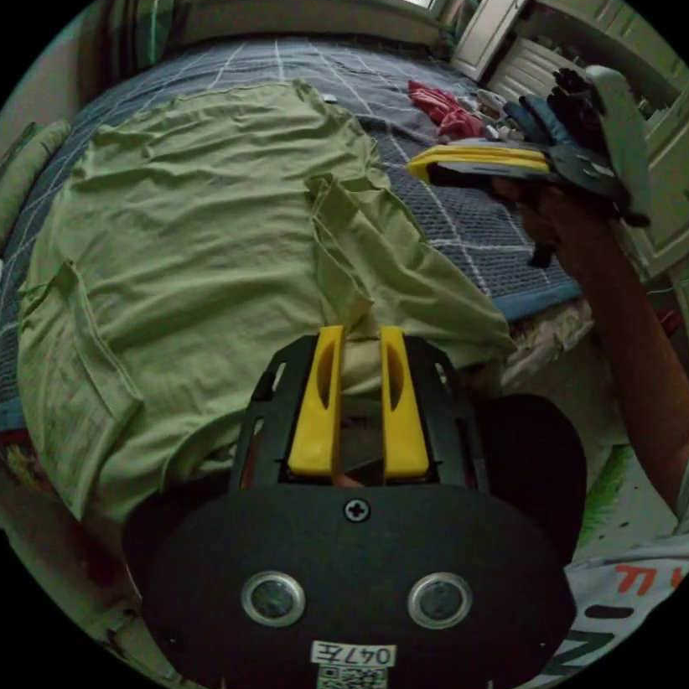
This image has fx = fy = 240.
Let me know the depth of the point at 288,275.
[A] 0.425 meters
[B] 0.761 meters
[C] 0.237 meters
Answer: [C]
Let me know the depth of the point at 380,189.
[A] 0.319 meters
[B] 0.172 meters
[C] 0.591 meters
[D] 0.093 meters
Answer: [A]
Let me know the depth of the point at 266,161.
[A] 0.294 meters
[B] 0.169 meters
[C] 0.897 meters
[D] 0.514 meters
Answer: [A]
